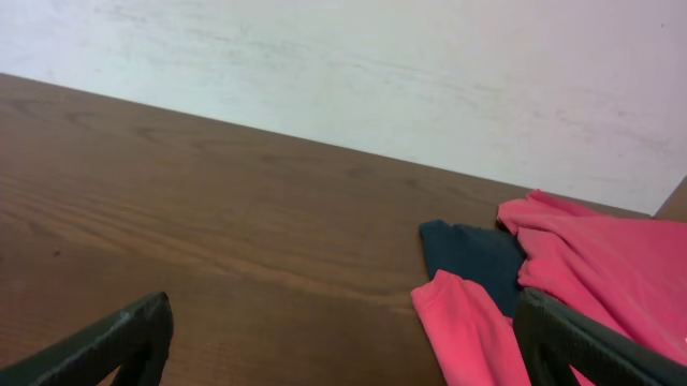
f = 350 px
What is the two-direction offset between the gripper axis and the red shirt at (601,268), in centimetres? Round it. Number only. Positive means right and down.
+27, +15
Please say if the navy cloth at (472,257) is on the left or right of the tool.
right
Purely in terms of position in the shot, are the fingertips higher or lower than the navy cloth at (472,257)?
lower
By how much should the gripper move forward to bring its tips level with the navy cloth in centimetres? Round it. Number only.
25
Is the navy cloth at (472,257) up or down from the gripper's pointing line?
down
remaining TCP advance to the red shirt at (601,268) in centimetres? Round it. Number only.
23
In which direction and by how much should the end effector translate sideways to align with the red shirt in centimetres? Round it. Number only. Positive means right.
+27
